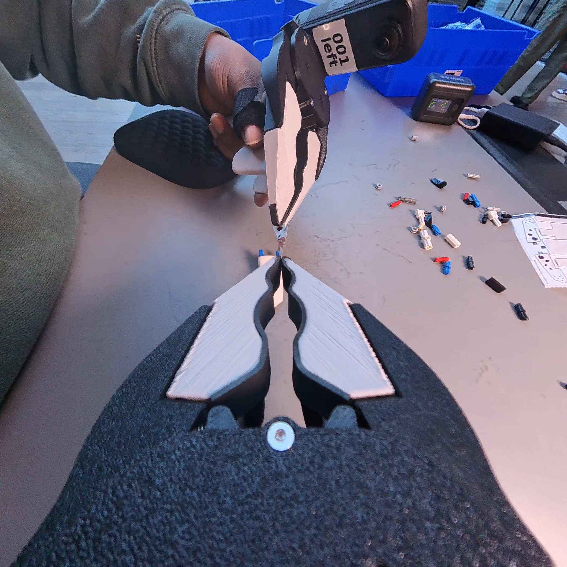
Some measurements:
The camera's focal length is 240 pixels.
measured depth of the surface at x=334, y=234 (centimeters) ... 27
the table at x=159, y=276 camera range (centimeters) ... 22
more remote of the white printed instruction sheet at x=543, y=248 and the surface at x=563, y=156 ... surface at x=563, y=156
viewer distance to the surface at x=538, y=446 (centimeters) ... 17
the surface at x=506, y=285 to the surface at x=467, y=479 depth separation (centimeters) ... 19
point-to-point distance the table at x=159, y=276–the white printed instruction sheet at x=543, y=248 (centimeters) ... 41
